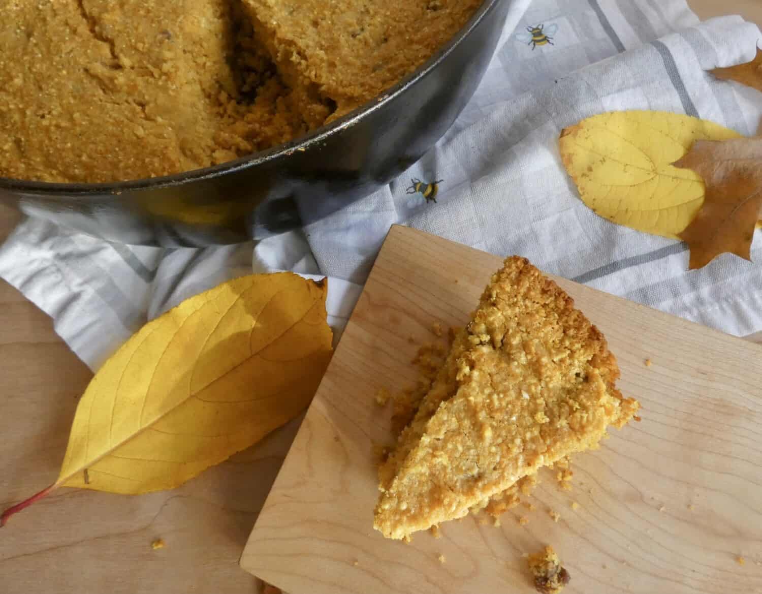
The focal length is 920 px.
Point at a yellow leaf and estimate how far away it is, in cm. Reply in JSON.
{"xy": [638, 167], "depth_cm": 41.1}
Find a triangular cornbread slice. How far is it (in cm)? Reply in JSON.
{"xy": [502, 403], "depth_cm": 34.6}
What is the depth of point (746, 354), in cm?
37.4
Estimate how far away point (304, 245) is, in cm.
40.8
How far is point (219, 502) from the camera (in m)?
0.367
